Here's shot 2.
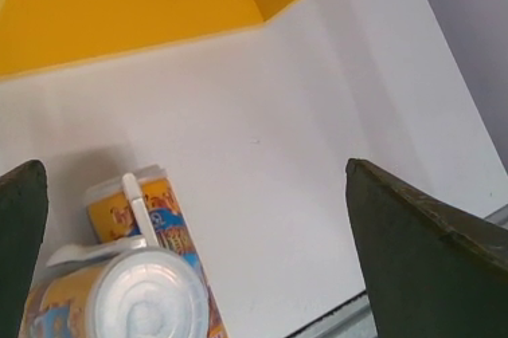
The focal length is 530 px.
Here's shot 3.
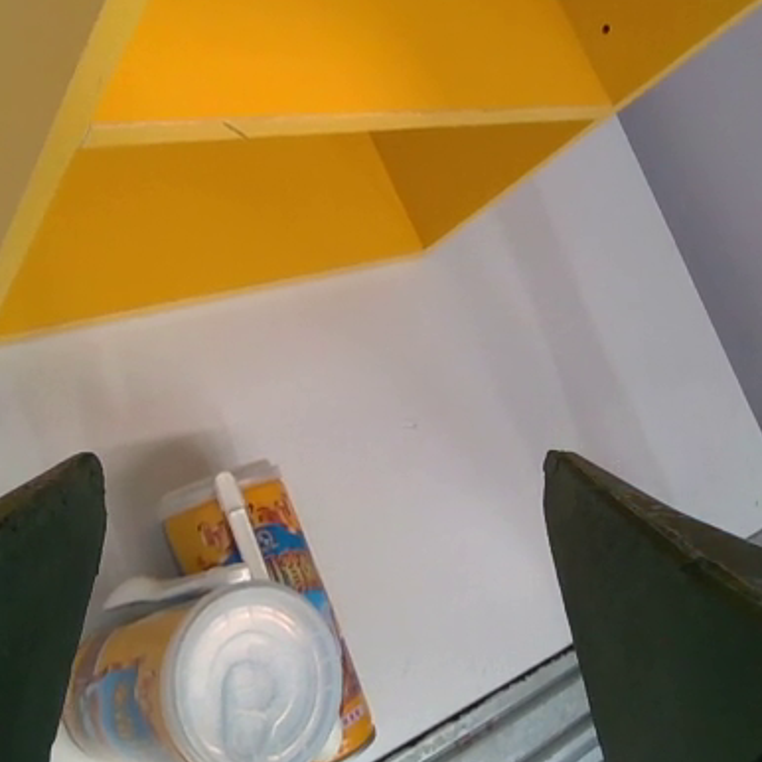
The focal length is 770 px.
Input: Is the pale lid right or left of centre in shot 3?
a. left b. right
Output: a.
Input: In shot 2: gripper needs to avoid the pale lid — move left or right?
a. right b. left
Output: a.
